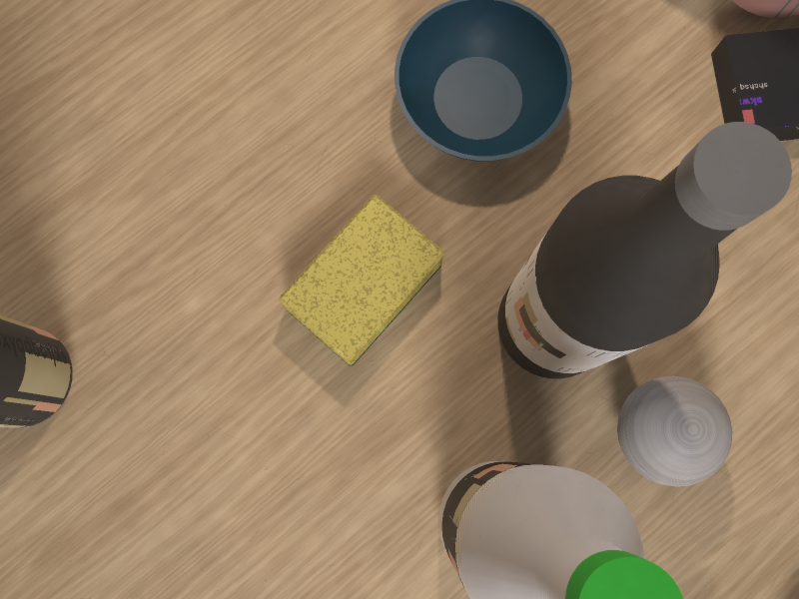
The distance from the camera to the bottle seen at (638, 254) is 12.2 inches.
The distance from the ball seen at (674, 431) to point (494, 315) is 5.5 inches.
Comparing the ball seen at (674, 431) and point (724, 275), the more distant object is point (724, 275).
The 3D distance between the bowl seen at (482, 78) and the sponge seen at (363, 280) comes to 6.9 inches.
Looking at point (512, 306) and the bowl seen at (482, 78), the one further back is the bowl seen at (482, 78).
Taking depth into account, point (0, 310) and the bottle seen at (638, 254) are 16.9 inches apart.
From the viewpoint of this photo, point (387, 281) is 20.2 inches away.
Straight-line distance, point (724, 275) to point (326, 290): 10.6 inches.
